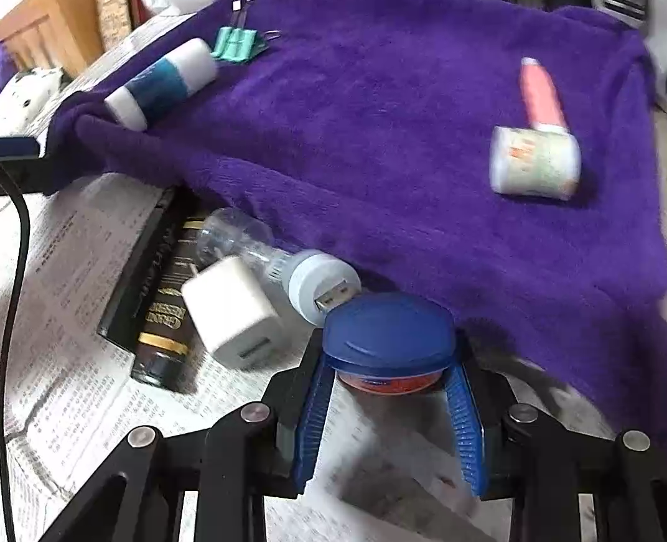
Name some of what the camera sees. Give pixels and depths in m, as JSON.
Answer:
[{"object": "small blue-lidded jar", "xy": [388, 336], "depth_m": 0.098}, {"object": "black box", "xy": [129, 286], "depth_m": 0.146}, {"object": "pink-handled small lint roller", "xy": [536, 137], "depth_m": 0.130}, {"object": "purple towel", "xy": [382, 112], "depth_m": 0.192}, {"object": "white charger", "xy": [232, 310], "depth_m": 0.124}, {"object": "teal binder clip", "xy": [238, 43], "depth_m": 0.242}]

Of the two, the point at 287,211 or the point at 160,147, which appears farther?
the point at 160,147

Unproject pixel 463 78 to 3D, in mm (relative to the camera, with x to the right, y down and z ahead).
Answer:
(75, -116, 199)

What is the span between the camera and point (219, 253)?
0.143 metres

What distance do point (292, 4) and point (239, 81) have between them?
0.102 metres

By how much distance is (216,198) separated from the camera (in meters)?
0.153

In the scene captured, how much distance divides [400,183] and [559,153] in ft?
0.231

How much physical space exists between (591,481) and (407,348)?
0.056m

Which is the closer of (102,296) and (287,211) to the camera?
(287,211)

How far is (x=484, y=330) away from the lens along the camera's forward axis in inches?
4.71

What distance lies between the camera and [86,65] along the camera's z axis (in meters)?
0.664

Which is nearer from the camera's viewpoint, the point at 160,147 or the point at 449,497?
the point at 449,497

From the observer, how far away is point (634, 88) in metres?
0.139

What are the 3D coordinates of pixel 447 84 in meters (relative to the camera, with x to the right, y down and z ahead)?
(0.064, -0.109, 0.197)

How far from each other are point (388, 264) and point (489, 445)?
0.068m

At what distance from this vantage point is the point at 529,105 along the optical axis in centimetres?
17.4

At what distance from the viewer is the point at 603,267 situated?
109 millimetres

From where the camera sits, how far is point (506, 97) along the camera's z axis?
0.609 feet
